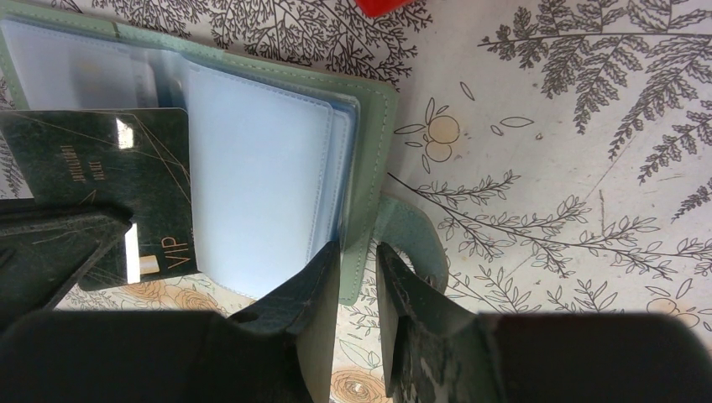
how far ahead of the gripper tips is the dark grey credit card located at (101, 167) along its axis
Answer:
Approx. 0.5 inches.
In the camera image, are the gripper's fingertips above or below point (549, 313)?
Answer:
Above.
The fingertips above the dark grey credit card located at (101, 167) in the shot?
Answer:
No.
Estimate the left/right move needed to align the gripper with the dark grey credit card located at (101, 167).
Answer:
3.7 inches to the left.
